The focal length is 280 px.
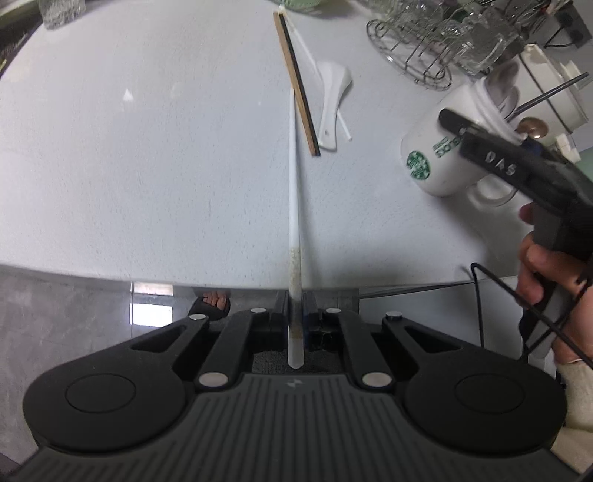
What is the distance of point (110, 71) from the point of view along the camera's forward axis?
0.211 m

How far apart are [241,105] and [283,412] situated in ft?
0.812

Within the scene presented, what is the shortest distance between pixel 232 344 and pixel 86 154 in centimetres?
22.1

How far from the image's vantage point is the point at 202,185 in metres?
0.210

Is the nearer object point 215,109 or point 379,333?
point 379,333

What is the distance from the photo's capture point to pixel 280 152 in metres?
0.237

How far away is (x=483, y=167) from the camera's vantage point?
14.6 cm

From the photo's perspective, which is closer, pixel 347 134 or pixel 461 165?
pixel 461 165

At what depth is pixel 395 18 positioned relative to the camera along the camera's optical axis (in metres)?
0.314

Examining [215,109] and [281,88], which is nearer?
[215,109]

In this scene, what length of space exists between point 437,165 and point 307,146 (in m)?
0.126

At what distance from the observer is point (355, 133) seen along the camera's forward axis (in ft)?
0.885

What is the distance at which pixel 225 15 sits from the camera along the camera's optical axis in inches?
10.59

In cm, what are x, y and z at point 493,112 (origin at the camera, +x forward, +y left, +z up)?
(16.6, -16.1, 9.7)

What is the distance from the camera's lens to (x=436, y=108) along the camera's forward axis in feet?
0.720

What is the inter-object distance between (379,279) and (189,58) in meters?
0.293

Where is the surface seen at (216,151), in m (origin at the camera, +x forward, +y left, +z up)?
(0.220, 0.066, 0.069)

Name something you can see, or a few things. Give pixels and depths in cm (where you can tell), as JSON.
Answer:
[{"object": "green logo", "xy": [419, 165], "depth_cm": 25.5}, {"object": "white counter", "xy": [148, 167], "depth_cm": 20.0}, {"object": "black chopstick", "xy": [298, 85], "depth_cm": 25.7}, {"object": "white ceramic spoon", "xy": [330, 108], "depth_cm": 26.4}, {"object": "long white chopstick", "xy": [295, 185]}]
